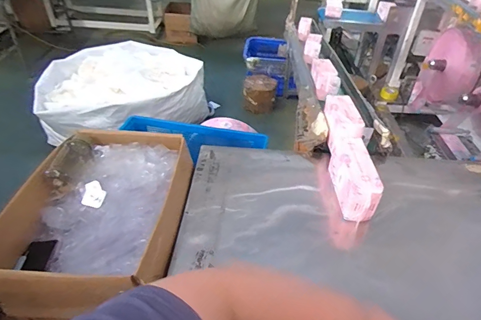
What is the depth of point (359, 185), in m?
1.018
